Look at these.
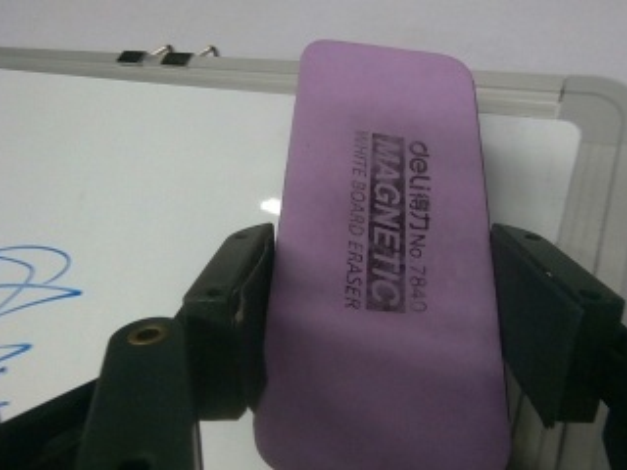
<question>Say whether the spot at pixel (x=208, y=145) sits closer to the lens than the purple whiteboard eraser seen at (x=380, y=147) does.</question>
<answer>no</answer>
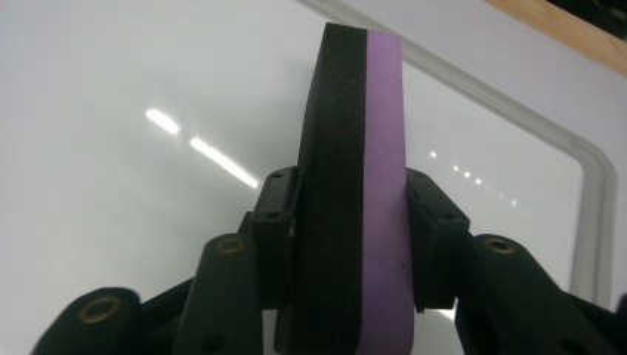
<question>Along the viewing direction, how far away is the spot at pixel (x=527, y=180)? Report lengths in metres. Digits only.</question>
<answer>0.163</answer>
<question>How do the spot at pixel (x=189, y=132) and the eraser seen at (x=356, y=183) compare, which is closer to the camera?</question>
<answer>eraser seen at (x=356, y=183)</answer>
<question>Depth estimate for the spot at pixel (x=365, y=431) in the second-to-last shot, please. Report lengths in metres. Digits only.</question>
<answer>0.071</answer>
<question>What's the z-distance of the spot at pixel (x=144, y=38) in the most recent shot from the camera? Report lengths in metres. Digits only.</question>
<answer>0.156</answer>
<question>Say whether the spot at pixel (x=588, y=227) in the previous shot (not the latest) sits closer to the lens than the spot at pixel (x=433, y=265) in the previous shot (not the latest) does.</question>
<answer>no</answer>
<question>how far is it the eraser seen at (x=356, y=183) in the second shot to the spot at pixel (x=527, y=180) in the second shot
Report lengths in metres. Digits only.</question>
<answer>0.122</answer>
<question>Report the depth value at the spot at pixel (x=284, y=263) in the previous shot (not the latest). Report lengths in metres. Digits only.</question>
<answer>0.080</answer>
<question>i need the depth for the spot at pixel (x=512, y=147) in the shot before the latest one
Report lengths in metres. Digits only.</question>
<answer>0.134</answer>
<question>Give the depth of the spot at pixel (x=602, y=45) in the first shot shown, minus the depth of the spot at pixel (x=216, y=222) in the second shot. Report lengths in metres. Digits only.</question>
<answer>0.024</answer>
